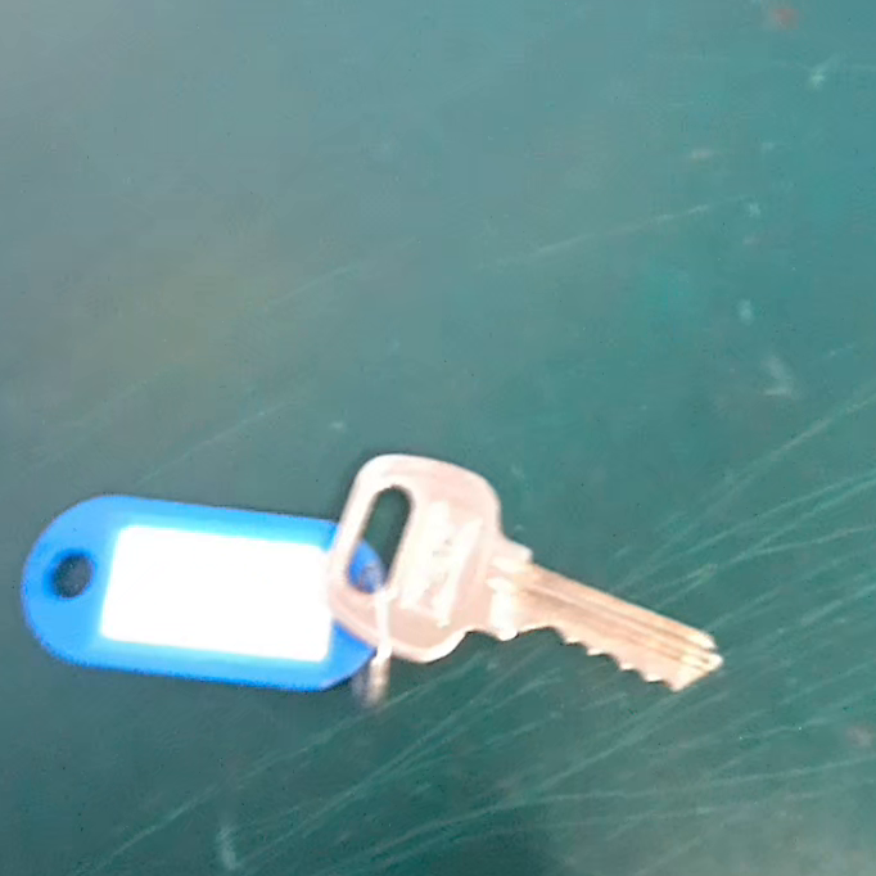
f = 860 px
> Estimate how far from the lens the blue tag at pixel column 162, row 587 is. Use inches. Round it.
5
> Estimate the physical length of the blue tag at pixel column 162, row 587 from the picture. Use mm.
42
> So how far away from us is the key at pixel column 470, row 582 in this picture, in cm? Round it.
12
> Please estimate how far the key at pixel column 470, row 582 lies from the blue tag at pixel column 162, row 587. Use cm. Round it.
4
